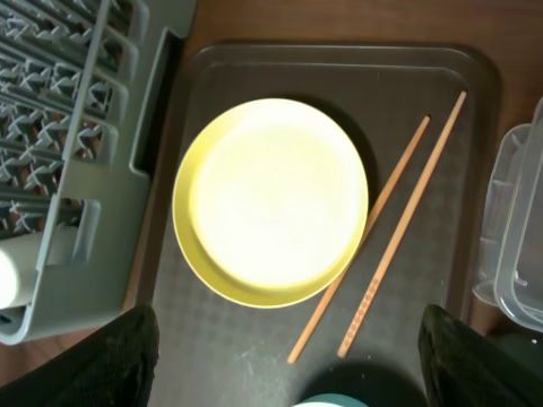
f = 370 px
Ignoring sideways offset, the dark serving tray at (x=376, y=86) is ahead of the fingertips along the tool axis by 10.4 in.
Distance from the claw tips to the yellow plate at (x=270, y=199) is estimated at 9.8 in.
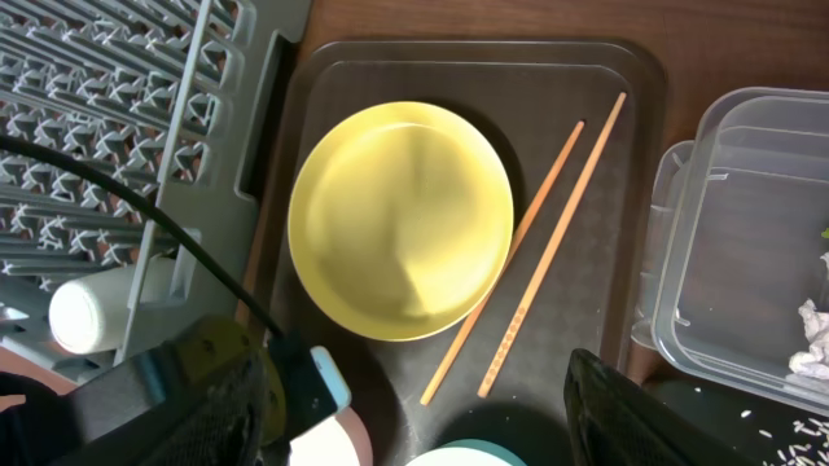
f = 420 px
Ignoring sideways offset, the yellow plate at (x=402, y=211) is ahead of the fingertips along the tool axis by 9.7 in.
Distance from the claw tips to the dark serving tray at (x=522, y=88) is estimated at 11.1 in.
